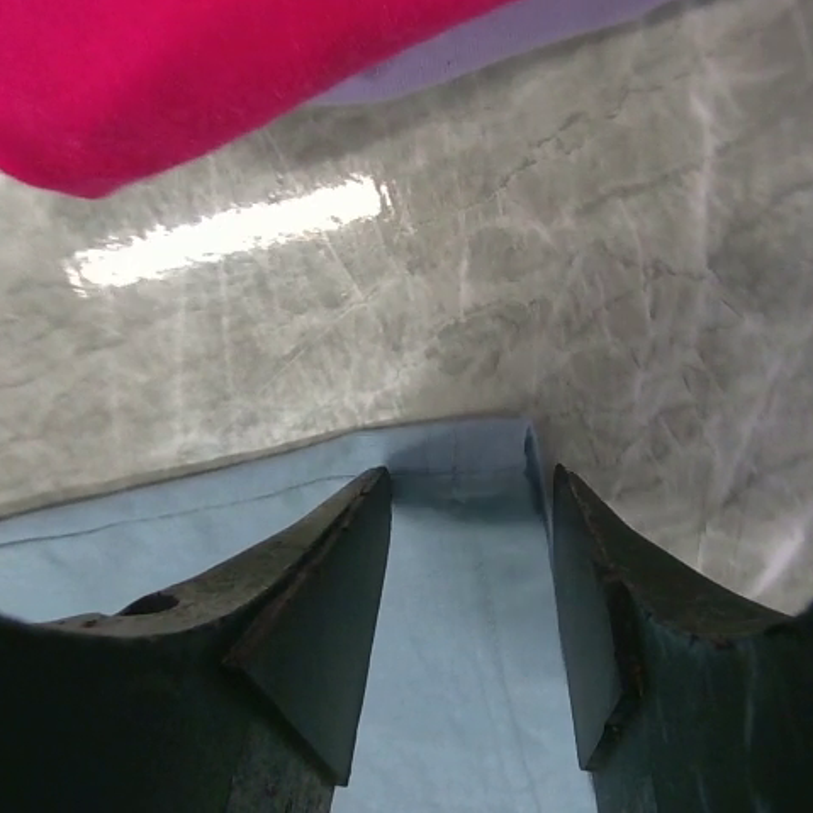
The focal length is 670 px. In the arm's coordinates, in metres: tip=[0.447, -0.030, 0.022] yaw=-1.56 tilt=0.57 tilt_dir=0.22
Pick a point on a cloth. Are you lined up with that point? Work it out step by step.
Cloth: at (80, 95)
Spot straight below the gripper: (473, 473)
Offset right in the image ≈ -0.039 m
Offset up in the image ≈ 0.075 m
Image right, in the arm's axes = (cos(yaw), sin(yaw)) = (cos(-1.56), sin(-1.56)) = (0.011, -1.000)
Image up, in the arm's axes = (-sin(yaw), cos(yaw)) = (1.000, 0.011)
Move = offset right * image right + offset up * image up = -0.039 * (0.011, -1.000) + 0.075 * (1.000, 0.011) = (0.075, 0.040) m
Target = tip + move = (0.447, -0.030) + (0.075, 0.040) = (0.522, 0.010) m
Length of the move = sqrt(0.075^2 + 0.040^2) = 0.085 m
Lined up (within 0.02 m)? 0.085 >= 0.02, so no
